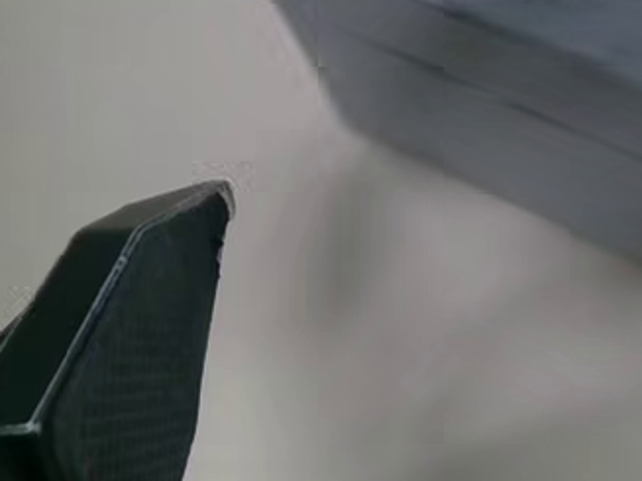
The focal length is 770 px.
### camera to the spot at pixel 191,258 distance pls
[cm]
9.3 cm

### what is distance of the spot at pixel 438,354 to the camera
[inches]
4.9 in

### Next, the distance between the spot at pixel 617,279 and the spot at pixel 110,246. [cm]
8.0 cm

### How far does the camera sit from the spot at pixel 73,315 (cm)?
7.0 cm

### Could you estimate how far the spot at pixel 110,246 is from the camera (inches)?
3.0 in

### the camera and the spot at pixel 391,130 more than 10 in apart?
No

